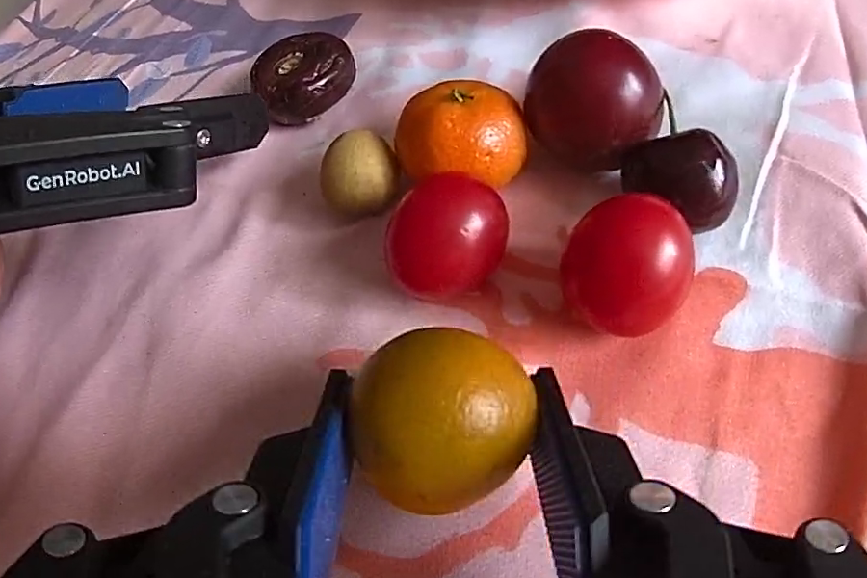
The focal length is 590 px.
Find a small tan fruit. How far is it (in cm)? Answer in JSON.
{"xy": [360, 172], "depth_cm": 16.5}
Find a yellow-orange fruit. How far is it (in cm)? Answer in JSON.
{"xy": [445, 420], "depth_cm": 9.6}
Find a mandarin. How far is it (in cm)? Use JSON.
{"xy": [461, 134], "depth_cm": 15.4}
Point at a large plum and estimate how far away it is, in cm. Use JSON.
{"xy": [594, 100], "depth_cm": 14.8}
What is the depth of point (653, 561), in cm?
6.8
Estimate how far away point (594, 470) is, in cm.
8.5
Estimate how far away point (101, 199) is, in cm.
11.8
